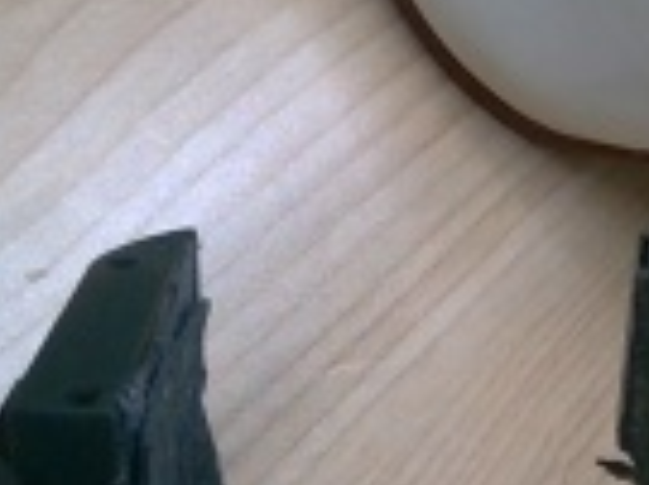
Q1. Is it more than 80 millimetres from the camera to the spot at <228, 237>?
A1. Yes.

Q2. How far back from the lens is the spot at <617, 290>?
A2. Roughly 177 millimetres.

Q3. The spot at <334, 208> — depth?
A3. Roughly 164 millimetres.

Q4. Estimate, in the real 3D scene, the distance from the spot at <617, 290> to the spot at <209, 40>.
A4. Roughly 80 millimetres.

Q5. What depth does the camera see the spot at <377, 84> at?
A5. Roughly 178 millimetres.

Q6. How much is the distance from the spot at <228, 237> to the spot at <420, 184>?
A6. Roughly 36 millimetres.

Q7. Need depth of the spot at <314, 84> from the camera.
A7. Roughly 173 millimetres.

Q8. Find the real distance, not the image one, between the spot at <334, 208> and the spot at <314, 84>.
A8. Roughly 23 millimetres.

